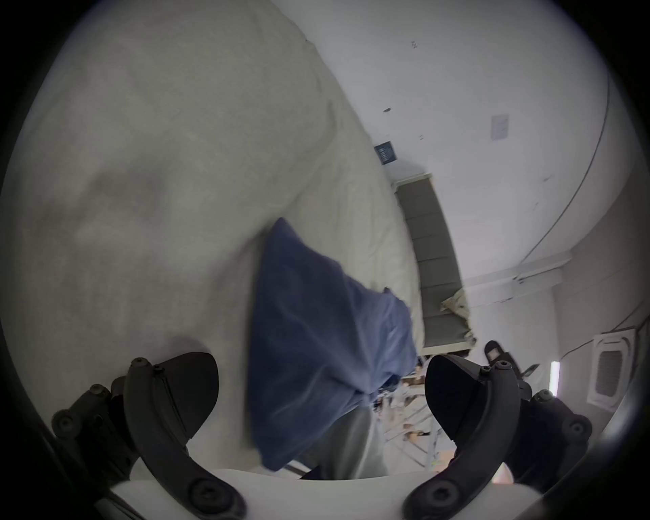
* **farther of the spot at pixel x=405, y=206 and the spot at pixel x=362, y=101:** The spot at pixel x=405, y=206
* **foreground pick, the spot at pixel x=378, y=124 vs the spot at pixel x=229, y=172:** The spot at pixel x=229, y=172
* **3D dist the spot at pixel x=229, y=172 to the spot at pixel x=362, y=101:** 109.3 centimeters
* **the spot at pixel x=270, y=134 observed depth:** 14.8 centimeters
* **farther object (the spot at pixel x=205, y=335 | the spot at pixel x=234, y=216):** The spot at pixel x=234, y=216
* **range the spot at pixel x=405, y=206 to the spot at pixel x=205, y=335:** 133.7 centimeters
